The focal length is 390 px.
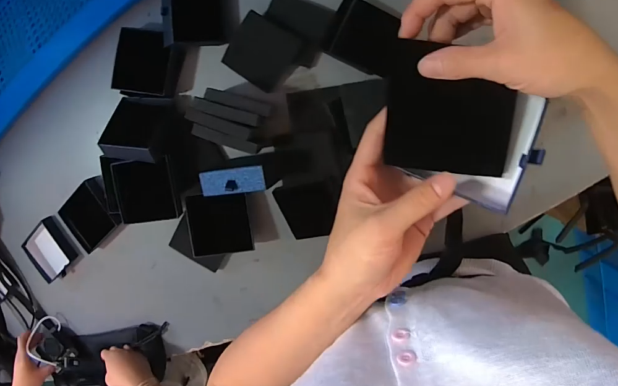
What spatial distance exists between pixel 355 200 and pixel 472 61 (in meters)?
0.118

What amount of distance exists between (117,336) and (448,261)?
0.575m

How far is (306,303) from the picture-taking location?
0.924 ft

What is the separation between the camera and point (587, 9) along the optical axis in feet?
1.619

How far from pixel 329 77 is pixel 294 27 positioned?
0.278ft

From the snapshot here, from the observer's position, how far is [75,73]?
1.616 ft

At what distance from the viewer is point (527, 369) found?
0.172 metres

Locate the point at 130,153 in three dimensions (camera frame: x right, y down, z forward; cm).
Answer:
(-23.4, -4.6, 46.1)

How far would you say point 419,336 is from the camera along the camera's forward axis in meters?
0.247

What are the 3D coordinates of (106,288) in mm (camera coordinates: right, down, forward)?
(-355, 170, 585)

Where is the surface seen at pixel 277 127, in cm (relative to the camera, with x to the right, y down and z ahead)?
(-4.4, -8.9, 52.7)

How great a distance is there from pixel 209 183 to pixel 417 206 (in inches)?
11.63

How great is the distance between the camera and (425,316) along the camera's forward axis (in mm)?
259

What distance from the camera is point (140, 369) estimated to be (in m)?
0.544

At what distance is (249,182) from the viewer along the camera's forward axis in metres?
0.445

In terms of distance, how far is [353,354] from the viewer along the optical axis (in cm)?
25.4

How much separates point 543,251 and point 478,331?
4.614 ft
